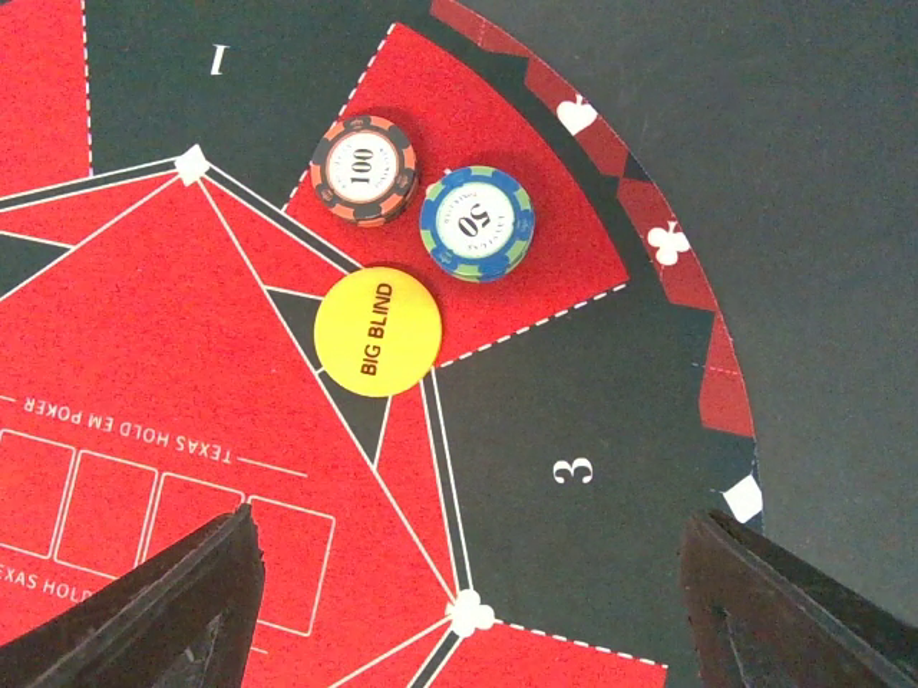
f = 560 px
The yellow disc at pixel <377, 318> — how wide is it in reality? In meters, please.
0.048
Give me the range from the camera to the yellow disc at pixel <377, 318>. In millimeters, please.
209
